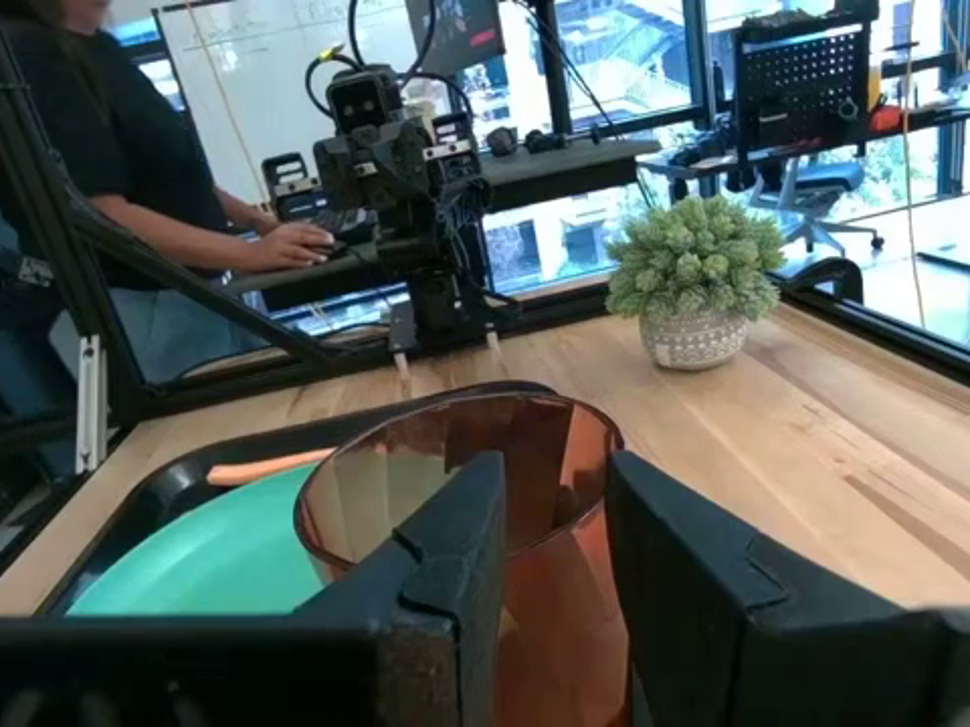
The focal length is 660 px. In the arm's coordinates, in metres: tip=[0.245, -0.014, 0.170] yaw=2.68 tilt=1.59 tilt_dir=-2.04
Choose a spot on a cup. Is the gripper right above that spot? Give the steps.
Cup: at (560, 647)
Where the gripper would land: below the picture
Offset right in the picture ≈ -0.006 m
Offset up in the picture ≈ 0.019 m
Picture right, in the arm's axes = (cos(yaw), sin(yaw)) = (cos(2.68), sin(2.68)) = (-0.895, 0.445)
Picture up, in the arm's axes = (-sin(yaw), cos(yaw)) = (-0.445, -0.895)
Move = offset right * picture right + offset up * picture up = -0.006 * (-0.895, 0.445) + 0.019 * (-0.445, -0.895) = (-0.003, -0.020) m
New position = tip + move = (0.245, -0.014) + (-0.003, -0.020) = (0.242, -0.034) m
Distance to move = sqrt((-0.003)^2 + (-0.020)^2) = 0.02022 m
Lined up (within 0.02 m)? 0.02022 >= 0.02, so no
